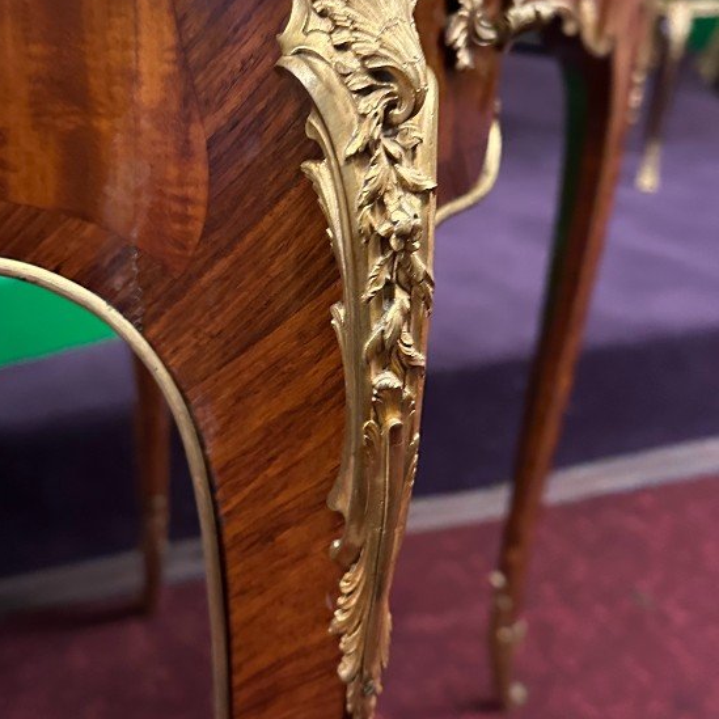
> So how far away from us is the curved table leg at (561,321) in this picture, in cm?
108.6 cm
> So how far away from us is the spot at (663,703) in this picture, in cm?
121.7 cm
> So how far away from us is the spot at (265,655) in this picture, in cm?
60.6 cm
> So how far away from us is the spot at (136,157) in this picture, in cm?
56.2 cm
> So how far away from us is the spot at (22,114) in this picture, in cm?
55.8 cm
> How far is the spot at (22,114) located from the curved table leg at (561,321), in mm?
614 mm
